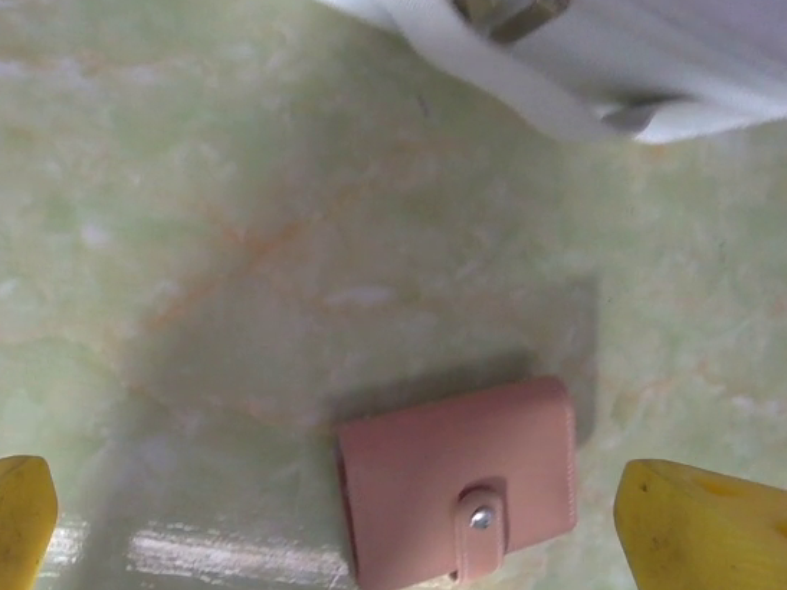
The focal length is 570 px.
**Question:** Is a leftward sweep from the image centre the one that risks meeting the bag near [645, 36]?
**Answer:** no

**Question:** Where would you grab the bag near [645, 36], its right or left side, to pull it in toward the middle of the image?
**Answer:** left

